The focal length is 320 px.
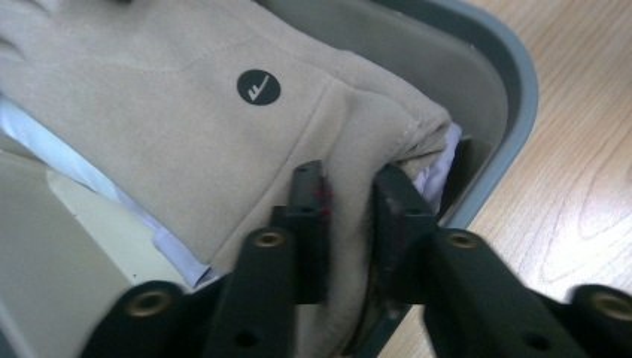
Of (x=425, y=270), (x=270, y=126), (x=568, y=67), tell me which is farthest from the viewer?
(x=568, y=67)

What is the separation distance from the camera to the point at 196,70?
0.098 m

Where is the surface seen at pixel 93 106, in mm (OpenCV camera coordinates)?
(-68, -22, 98)

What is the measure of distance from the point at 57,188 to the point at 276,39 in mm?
225

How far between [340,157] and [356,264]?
1.17 inches

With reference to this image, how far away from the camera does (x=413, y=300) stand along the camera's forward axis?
0.076m

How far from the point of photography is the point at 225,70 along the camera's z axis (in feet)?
0.319

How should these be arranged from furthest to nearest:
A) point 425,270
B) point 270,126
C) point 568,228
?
point 568,228, point 270,126, point 425,270

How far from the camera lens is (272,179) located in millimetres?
91

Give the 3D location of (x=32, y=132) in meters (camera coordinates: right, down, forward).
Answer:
(-0.096, -0.016, 0.109)

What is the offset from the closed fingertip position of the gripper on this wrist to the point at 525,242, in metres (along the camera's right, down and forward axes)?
(0.095, 0.024, 0.048)

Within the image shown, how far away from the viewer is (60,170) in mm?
119

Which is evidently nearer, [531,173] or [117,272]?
[531,173]

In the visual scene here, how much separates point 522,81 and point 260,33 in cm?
8.2

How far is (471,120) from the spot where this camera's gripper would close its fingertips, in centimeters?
5.5

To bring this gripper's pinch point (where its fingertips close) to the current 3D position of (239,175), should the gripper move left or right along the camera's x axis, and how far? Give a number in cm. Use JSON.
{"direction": "left", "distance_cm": 3.1}

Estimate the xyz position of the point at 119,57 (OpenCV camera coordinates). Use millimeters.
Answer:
(-62, -38, 101)

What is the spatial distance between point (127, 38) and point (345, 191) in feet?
0.278

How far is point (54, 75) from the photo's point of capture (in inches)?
3.98

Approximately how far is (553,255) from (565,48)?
0.402 feet

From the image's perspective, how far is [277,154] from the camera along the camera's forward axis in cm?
9.2

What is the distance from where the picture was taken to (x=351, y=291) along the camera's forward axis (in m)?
0.085

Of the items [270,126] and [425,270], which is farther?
[270,126]

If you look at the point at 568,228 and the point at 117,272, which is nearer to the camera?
the point at 568,228

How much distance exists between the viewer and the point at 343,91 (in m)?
0.097

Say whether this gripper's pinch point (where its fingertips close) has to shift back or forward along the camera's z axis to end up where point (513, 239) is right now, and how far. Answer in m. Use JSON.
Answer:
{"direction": "forward", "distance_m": 0.049}
